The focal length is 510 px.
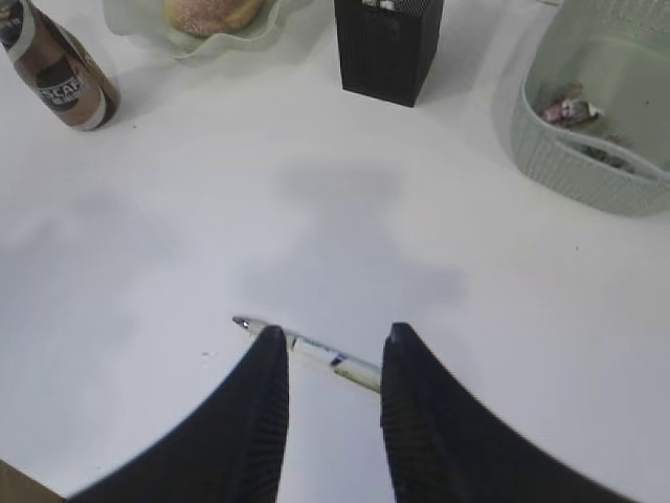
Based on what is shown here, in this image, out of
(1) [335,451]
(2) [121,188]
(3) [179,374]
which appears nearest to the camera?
(1) [335,451]

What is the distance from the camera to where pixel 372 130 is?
18.50 inches

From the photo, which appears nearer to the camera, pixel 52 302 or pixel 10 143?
pixel 52 302

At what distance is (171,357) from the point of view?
404 mm

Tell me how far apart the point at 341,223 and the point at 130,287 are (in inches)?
7.26

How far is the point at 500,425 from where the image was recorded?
7.8cm

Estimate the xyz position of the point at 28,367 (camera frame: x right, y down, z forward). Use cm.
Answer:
(-24.5, 10.8, 41.3)

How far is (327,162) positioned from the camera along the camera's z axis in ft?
1.512

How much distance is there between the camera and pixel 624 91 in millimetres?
456

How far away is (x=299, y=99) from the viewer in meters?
0.492

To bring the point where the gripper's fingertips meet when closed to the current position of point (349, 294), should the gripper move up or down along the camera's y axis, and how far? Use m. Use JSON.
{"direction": "down", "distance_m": 0.026}

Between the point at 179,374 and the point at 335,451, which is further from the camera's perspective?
the point at 179,374

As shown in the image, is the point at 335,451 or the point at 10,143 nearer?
the point at 335,451

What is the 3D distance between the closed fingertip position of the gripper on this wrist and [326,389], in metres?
0.278

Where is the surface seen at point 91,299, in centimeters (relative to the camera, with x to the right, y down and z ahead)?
(-20.4, 5.7, 43.0)

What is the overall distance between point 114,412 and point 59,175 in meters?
0.229

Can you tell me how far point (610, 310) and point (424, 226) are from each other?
0.496 feet

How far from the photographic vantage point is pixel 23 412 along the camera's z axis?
1.309 ft

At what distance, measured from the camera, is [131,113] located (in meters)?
0.504

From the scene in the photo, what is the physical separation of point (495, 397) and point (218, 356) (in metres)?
0.209

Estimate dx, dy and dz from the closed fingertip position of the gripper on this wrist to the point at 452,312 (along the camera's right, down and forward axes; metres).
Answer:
(0.090, 0.038, 0.275)

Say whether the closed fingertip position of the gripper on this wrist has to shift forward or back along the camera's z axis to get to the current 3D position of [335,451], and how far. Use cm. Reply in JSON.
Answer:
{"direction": "forward", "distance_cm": 24.5}

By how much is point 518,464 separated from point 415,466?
2.2cm

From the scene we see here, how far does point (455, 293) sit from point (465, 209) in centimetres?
7.4

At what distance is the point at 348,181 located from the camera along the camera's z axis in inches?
17.76

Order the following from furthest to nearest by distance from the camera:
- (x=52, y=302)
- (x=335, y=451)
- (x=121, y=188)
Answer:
(x=121, y=188)
(x=52, y=302)
(x=335, y=451)

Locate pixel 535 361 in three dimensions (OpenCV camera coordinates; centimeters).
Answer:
(14.5, 9.5, 37.7)
